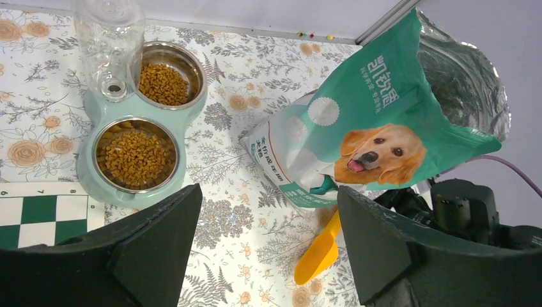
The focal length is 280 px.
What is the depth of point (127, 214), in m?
0.426
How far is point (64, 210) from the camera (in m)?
0.387
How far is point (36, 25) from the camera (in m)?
0.446
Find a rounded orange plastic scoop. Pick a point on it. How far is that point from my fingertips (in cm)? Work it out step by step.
Where the fingertips would meet: pixel (268, 191), depth ≈ 14.9 cm
Rounded orange plastic scoop: pixel (319, 258), depth ≈ 51.1 cm
Ahead = object depth − fingertip depth = 51.1 − 14.9 = 36.2 cm
Right of the fingertips ≈ 9.0 cm
Down from the fingertips ≈ 17.2 cm
Straight-line distance = √(ahead² + right² + down²) = √(36.2² + 9.0² + 17.2²) = 41.1 cm
